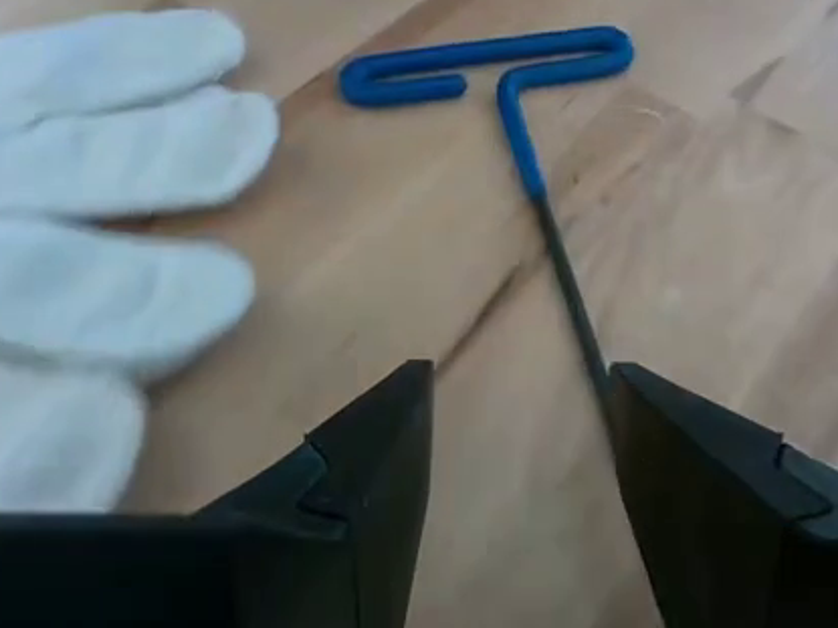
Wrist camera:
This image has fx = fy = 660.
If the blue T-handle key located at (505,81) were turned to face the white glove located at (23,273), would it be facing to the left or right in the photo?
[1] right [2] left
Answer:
[2] left
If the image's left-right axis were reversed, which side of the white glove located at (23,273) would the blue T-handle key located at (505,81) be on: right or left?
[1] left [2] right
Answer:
[1] left
